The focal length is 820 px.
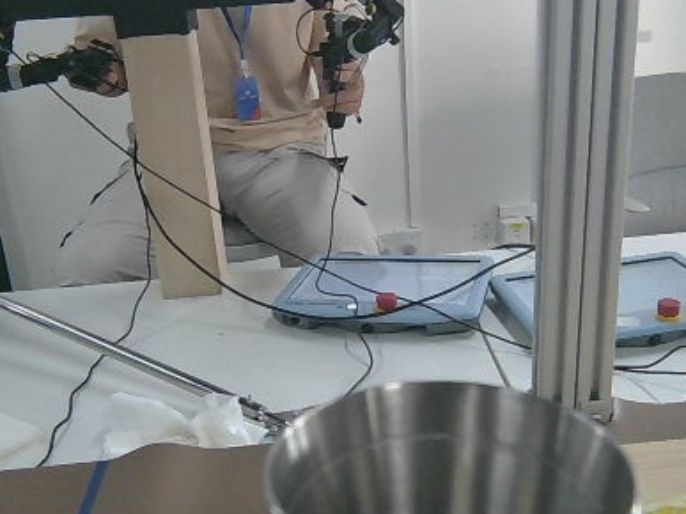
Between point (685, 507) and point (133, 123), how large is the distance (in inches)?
36.50

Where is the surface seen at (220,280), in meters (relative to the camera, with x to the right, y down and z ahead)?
(-0.190, 0.037, 1.287)

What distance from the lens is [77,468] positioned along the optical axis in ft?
2.255

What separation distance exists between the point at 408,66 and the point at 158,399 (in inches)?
68.98

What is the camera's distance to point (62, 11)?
1.153 m

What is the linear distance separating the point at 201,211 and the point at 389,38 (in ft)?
1.266

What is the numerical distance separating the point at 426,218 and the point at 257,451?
204.8cm

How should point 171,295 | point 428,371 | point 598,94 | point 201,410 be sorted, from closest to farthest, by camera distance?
1. point 598,94
2. point 201,410
3. point 428,371
4. point 171,295

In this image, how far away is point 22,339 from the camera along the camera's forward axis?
1.193 metres

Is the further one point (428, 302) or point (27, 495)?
point (428, 302)

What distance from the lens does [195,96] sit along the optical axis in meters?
1.203

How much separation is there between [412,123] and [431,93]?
109 mm

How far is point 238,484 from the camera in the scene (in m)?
0.649

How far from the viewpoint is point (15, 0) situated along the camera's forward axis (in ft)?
3.762

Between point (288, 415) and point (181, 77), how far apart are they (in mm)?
541

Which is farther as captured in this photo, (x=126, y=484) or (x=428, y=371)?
(x=428, y=371)

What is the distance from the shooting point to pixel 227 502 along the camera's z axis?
631 mm

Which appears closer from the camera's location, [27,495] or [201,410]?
[27,495]

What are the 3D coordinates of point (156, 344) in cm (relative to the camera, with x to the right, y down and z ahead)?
(-25.5, 12.1, 113.9)

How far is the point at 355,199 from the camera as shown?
5.066 ft

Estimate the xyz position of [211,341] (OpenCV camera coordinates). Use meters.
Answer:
(-0.180, 0.116, 1.139)

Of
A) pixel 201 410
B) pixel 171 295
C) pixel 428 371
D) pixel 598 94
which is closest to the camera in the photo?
pixel 598 94

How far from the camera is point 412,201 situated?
8.736 feet
